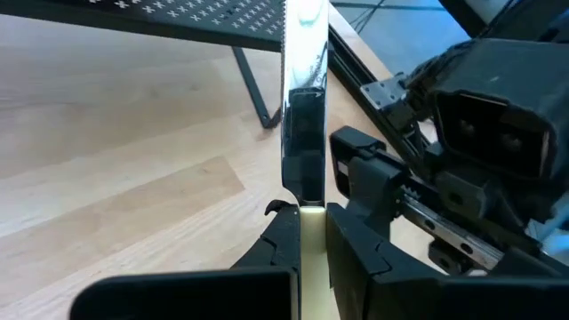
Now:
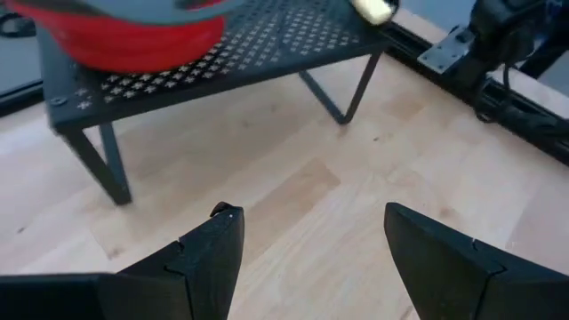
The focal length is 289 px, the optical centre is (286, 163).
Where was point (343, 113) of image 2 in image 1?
[270, 116]
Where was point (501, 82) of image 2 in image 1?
[426, 136]
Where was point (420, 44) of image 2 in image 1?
[365, 74]
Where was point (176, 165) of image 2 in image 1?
[37, 114]
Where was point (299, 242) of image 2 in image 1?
[170, 247]
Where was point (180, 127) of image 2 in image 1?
[64, 70]
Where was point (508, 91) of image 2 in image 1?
[427, 144]
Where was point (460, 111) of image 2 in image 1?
hidden
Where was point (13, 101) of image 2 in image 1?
out of view
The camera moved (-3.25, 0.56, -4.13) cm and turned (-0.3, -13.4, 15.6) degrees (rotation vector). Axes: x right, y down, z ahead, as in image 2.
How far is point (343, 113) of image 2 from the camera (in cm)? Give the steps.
Match in image 1: (270, 116)
Lens distortion: small
Corrected for the turn = (270, 116) rotated by (0.3, 13.4, -15.6) degrees = (325, 111)
Disparity in x = 325 - 343 = -18 px
Pixels from centre = 325 - 286 = 39 px
Depth = (focal length · move right - pixels from centre · move ahead) / disparity = (289 · (-3.25) - 39 · (-4.13)) / (-18) = (-939.25 - (-161.07)) / (-18) = -778.18 / (-18) = 43.2 cm
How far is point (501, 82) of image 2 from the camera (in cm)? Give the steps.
Match in image 1: (426, 136)
Lens distortion: small
Corrected for the turn = (426, 136) rotated by (0.3, 13.4, -15.6) degrees = (506, 78)
Disparity in x = 506 - 501 = 5 px, too small to triangulate
Depth by eye ≈ 48.8 cm
